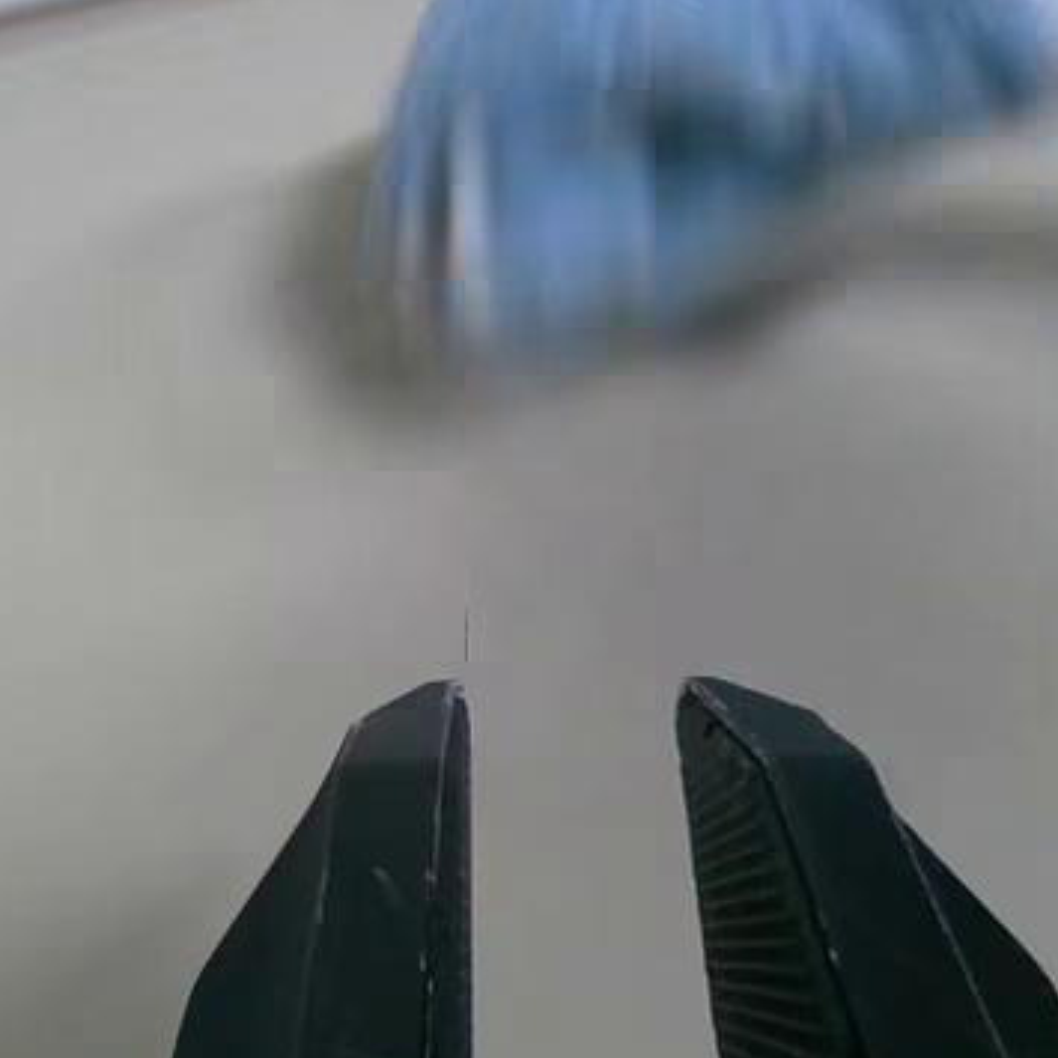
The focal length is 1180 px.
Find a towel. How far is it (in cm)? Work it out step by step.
Pixel: (704, 111)
Endpoints: (385, 125), (987, 125)
Size in the image = 987 - 385 = 602 px
Physical size ~ 13.1 cm
Distance from the camera = focal length * physical size / size in the image = 1180 * 13.1 / 602 = 25.7 cm
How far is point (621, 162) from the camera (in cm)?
24.7
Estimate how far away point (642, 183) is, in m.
0.25
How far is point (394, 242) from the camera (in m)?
0.26
